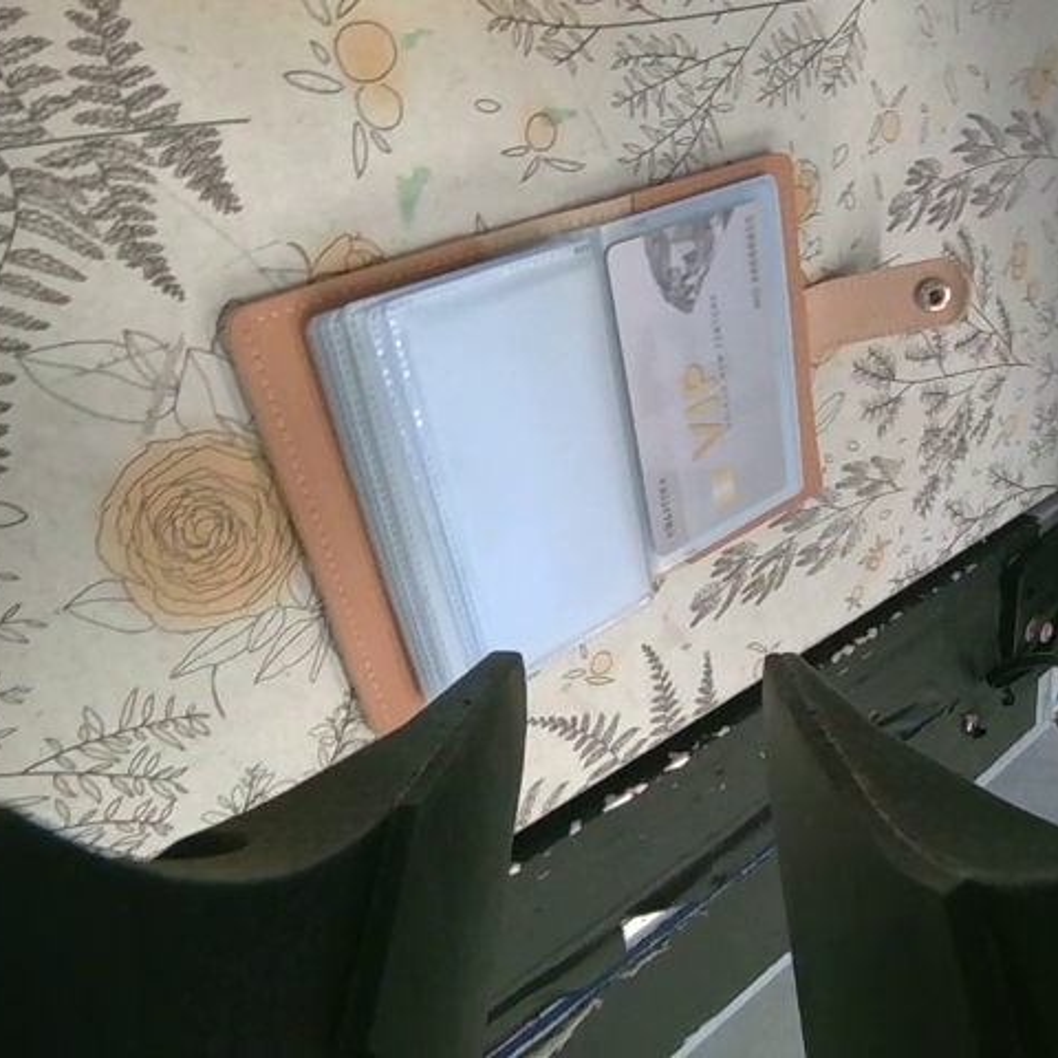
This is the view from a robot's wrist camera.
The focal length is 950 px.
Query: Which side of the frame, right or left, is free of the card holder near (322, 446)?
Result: right
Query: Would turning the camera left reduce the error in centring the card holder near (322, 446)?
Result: yes
